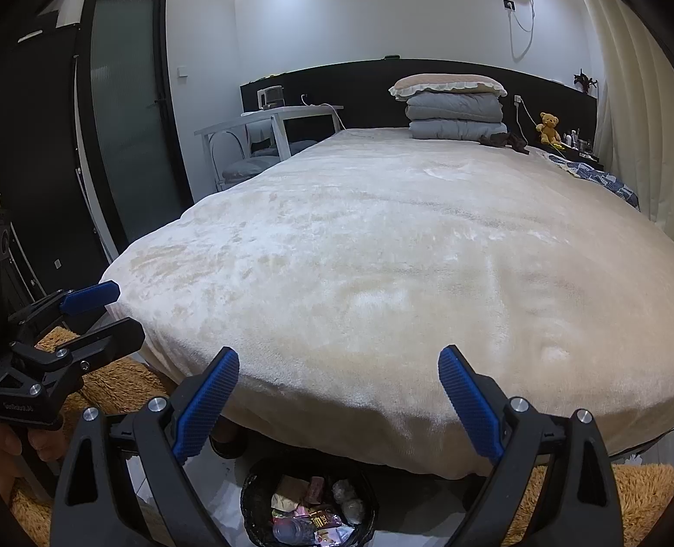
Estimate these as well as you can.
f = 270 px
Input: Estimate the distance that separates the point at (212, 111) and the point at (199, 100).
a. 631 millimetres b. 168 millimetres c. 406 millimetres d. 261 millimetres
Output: b
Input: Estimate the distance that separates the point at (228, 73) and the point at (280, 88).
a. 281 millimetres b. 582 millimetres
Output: b
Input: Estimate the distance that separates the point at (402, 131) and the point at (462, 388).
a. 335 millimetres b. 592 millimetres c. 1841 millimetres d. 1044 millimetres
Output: c
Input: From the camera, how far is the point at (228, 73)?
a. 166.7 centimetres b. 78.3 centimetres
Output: a
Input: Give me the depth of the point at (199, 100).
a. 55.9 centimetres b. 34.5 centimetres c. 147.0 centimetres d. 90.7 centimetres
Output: c
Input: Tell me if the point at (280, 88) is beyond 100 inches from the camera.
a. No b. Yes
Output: a
